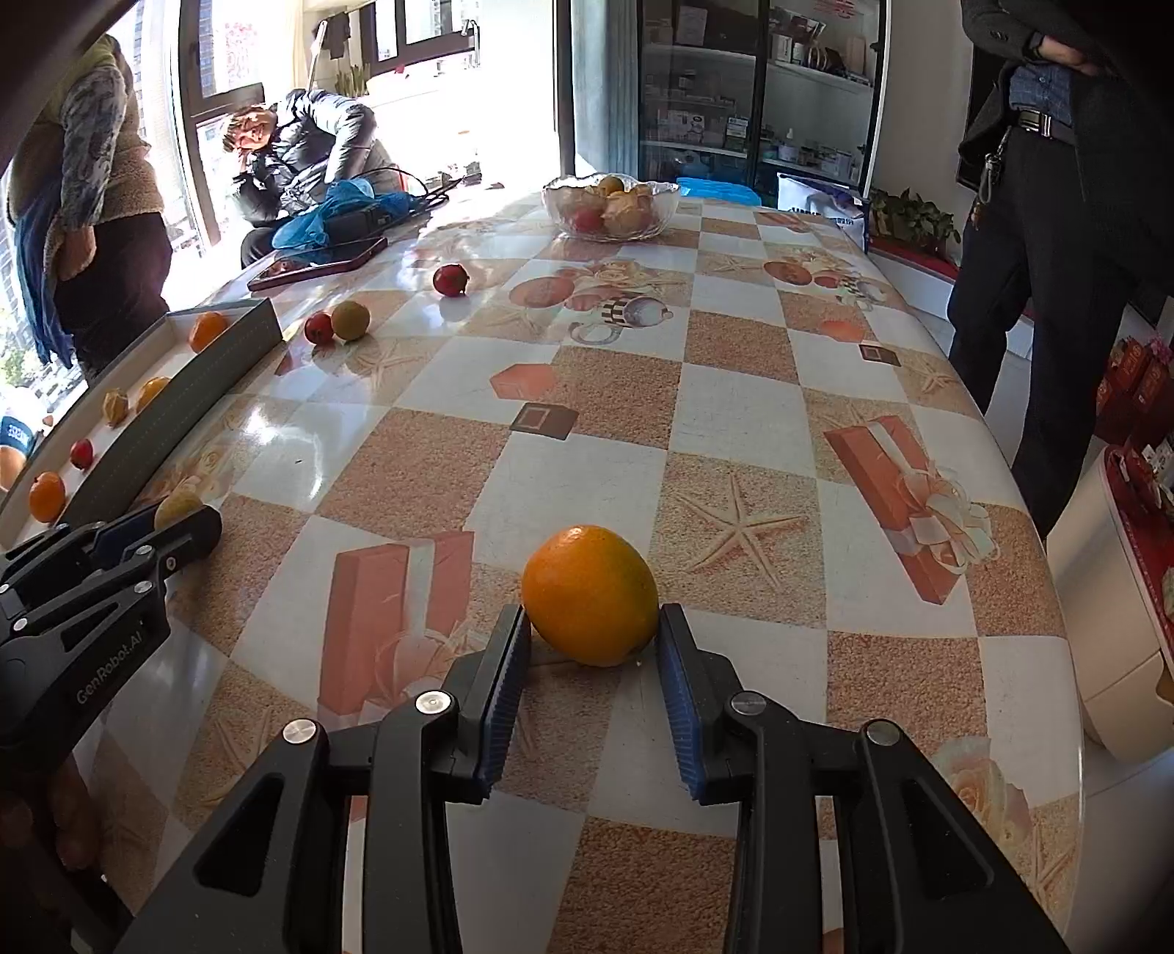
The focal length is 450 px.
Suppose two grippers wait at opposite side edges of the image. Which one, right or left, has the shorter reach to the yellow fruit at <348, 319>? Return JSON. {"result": "left"}
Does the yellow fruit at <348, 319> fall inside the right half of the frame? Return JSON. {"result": "no"}
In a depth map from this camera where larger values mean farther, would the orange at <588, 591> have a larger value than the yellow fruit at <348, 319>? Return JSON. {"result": "no"}
